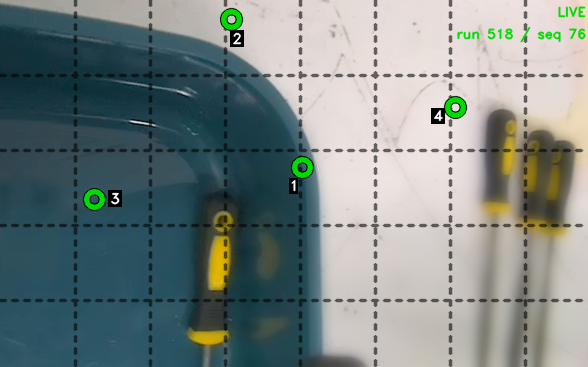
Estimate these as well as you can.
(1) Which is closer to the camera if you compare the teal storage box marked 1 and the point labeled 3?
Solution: Pretty sure it's the teal storage box marked 1.
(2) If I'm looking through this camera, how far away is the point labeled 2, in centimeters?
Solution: 23.9 cm, roughly.
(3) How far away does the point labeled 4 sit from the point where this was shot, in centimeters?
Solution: 30.2 cm or so.
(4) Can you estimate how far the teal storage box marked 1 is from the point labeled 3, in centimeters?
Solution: About 8.9 cm.
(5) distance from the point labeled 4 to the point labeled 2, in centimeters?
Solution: About 14.8 cm.
